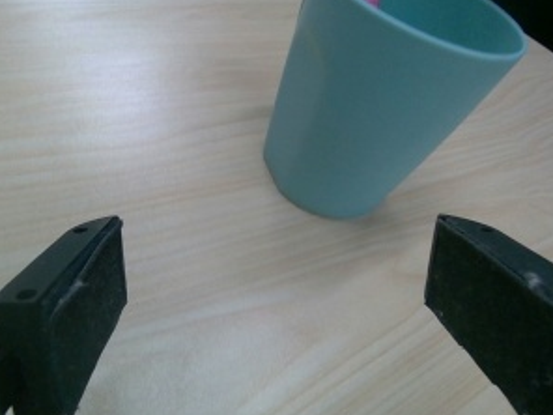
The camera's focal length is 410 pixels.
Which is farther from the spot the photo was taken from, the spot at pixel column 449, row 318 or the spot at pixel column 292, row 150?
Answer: The spot at pixel column 292, row 150
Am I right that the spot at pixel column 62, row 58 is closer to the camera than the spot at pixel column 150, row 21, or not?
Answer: Yes
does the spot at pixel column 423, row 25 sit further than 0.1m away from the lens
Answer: Yes
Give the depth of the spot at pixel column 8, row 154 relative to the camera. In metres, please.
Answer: About 0.172m
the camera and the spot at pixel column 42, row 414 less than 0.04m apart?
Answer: No
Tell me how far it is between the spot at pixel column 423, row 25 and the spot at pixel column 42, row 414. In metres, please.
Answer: About 0.220m
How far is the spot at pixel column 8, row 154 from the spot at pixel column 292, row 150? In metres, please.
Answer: About 0.130m
